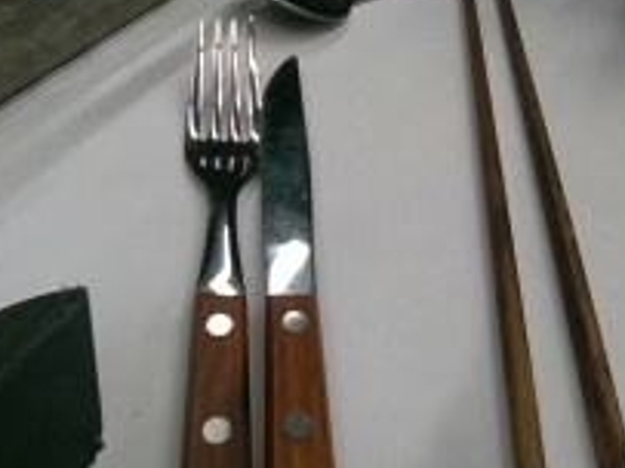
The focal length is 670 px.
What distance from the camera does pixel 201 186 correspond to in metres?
0.201

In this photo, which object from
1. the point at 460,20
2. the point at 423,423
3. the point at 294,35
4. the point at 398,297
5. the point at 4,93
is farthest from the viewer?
the point at 460,20

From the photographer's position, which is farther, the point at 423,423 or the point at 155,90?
the point at 155,90

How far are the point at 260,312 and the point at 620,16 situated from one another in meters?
0.230

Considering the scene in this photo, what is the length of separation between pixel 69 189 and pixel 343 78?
4.11 inches

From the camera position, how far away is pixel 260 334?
16.6cm

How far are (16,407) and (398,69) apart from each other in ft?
0.678

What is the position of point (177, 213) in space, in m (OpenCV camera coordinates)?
(-0.038, -0.005, 0.192)

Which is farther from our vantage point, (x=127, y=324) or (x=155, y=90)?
(x=155, y=90)

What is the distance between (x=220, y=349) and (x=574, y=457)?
8.6cm

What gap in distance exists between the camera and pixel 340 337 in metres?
0.169

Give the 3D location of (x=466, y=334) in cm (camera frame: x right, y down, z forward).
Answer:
(4.1, 2.6, 17.3)

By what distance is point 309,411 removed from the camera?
0.143 metres

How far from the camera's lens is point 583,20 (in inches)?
11.57

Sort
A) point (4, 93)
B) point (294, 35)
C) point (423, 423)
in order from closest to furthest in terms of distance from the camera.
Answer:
1. point (423, 423)
2. point (4, 93)
3. point (294, 35)

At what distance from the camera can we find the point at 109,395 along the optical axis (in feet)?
0.500

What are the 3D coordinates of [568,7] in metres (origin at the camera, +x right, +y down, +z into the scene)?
(0.114, -0.101, 0.299)

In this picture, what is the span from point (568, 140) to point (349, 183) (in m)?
0.085

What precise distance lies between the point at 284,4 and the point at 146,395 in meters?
0.153

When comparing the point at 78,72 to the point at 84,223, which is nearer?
the point at 84,223

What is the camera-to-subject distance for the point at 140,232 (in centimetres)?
18.6

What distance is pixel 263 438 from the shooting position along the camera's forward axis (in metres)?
0.146

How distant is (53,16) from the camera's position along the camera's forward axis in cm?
21.6
